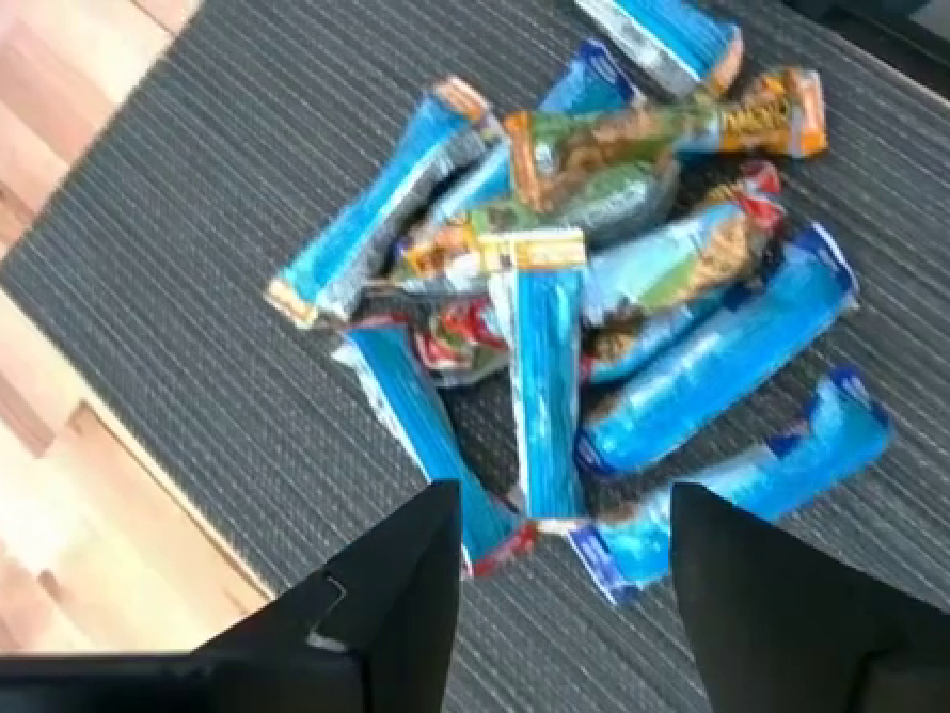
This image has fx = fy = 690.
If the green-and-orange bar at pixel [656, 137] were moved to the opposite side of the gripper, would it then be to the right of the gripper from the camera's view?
No
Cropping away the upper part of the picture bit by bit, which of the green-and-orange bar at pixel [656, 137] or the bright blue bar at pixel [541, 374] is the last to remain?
The bright blue bar
